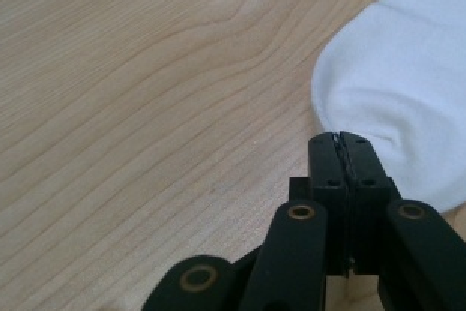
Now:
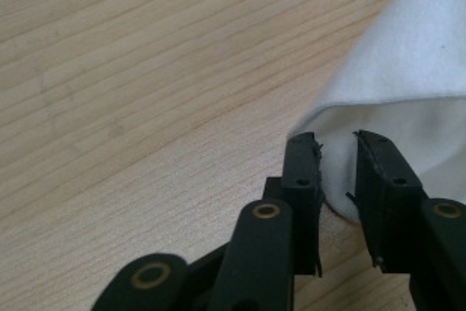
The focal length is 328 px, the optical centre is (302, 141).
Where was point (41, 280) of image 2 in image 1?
out of view
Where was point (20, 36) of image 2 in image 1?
out of view
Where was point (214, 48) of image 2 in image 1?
out of view
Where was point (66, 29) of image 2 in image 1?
out of view
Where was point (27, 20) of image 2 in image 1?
out of view
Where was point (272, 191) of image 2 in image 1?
on the gripper
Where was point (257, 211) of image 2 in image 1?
on the gripper
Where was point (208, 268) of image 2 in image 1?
on the gripper
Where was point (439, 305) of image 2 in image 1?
on the gripper
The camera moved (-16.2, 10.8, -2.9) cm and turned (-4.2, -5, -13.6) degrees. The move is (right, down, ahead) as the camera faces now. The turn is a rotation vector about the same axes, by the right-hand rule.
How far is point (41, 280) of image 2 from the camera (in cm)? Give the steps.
Match in image 1: out of view, so can't triangulate
Depth by eye ≈ 10.6 cm
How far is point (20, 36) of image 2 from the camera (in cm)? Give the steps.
Match in image 1: out of view, so can't triangulate
Depth by eye ≈ 13.5 cm
